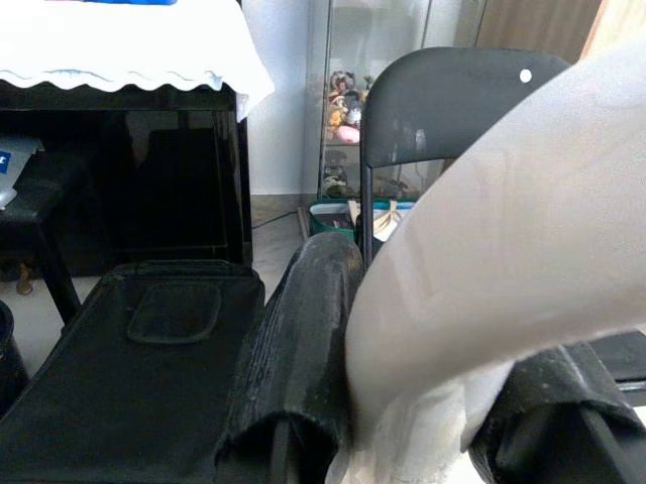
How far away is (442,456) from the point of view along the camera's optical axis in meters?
0.06

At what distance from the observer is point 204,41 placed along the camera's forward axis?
627 millimetres

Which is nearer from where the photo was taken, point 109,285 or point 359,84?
point 109,285

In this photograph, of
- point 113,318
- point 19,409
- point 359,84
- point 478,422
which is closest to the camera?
point 478,422

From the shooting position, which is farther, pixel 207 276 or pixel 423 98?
pixel 207 276

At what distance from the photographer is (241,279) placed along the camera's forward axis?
0.91 m

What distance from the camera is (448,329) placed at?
0.06 meters

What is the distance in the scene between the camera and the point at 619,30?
2.750ft

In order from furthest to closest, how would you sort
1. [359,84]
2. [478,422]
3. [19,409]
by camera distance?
[359,84] → [19,409] → [478,422]

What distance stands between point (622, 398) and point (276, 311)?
0.180 ft

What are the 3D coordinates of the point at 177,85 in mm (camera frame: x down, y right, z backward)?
(-240, -233, -648)

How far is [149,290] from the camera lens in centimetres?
87.8

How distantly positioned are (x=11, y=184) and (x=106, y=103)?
0.771 feet

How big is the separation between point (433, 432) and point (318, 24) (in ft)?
3.58

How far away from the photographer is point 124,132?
93.0 cm

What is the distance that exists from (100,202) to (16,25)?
49.1 cm

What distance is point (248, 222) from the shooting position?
3.488 feet

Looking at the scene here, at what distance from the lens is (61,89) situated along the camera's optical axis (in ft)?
2.06

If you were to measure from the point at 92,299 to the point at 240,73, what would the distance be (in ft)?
1.84

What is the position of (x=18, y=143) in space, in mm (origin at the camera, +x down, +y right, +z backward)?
(-176, -579, -775)

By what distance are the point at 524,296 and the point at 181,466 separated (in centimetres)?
64.6

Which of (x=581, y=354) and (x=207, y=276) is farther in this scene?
(x=207, y=276)

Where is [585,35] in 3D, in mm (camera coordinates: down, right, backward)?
(-410, 532, -839)
